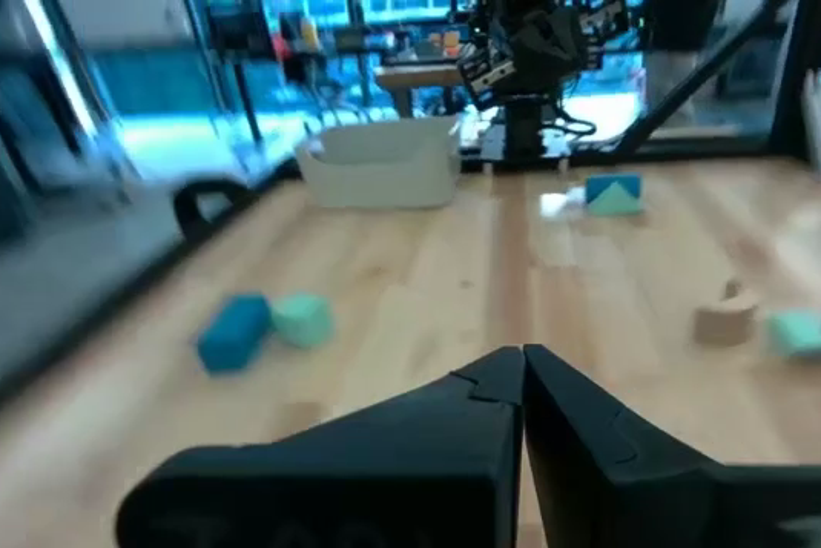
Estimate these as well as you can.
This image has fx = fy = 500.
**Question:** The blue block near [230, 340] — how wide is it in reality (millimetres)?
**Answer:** 38 mm wide.

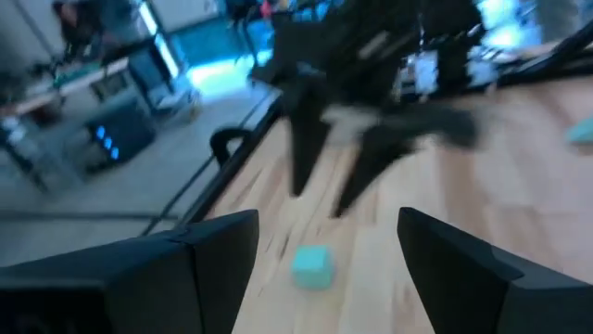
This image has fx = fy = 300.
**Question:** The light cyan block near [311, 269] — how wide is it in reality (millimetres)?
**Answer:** 41 mm wide.

